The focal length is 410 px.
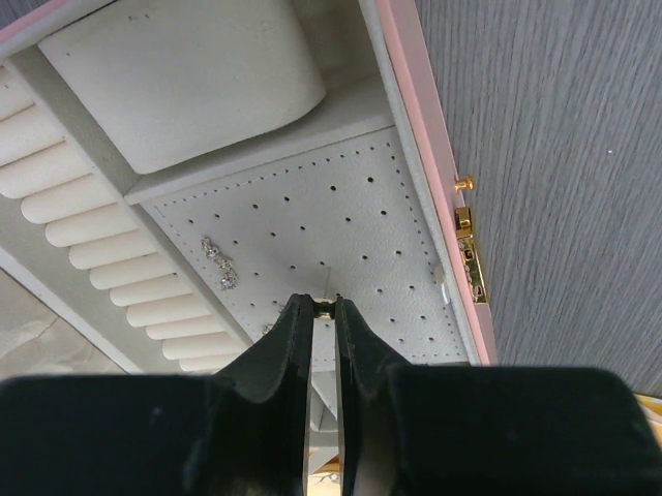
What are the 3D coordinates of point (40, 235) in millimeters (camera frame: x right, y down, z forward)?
(-124, -6, 171)

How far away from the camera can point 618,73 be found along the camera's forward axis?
15.4 centimetres

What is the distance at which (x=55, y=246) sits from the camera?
175 millimetres

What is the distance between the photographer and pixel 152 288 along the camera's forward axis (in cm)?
18.7

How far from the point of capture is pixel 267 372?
7.5 centimetres

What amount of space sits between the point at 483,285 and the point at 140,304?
0.158 m

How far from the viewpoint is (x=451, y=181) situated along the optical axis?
0.146m

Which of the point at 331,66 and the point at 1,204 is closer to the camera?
the point at 331,66

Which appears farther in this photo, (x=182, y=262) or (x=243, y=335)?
(x=243, y=335)

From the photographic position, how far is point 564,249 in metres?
0.213

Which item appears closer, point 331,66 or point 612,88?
point 331,66

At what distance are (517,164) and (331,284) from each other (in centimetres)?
10.7

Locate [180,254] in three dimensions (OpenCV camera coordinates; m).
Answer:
(-0.059, 0.002, 0.158)

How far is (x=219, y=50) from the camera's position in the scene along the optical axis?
0.331 feet

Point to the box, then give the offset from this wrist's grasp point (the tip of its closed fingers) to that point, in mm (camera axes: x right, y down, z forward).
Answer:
(424, 135), offset (27, -47, -47)

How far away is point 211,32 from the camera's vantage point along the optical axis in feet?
0.323

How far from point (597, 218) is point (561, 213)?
1.8 centimetres

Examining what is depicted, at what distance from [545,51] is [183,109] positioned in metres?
0.134
